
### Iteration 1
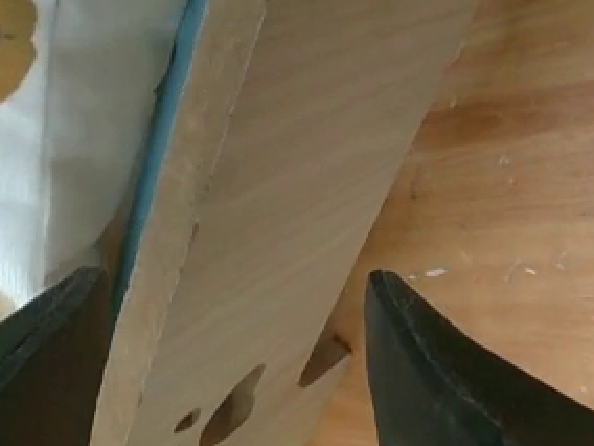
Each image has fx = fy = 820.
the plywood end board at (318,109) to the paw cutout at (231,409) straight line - 118mm
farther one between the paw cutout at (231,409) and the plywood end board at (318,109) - the paw cutout
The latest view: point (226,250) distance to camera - 185mm

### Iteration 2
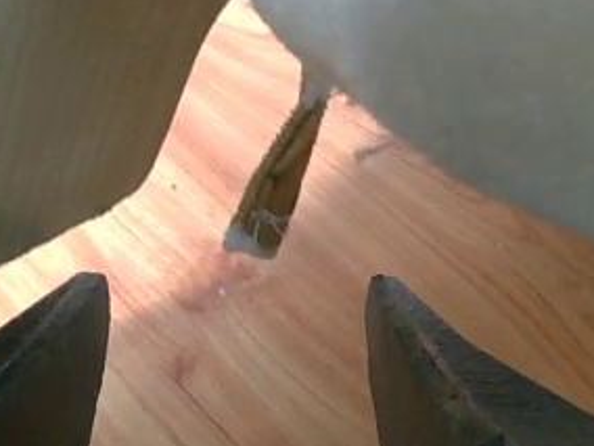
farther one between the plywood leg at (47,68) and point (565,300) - point (565,300)

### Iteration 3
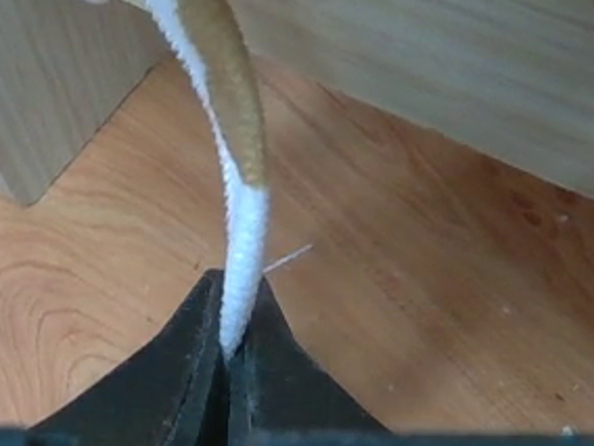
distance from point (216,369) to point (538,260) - 107mm
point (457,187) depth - 195mm
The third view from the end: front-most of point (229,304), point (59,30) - point (59,30)
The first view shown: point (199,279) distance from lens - 182mm
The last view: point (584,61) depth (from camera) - 89mm
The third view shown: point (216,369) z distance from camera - 100mm
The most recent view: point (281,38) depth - 114mm
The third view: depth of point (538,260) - 185mm
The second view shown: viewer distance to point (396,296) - 133mm
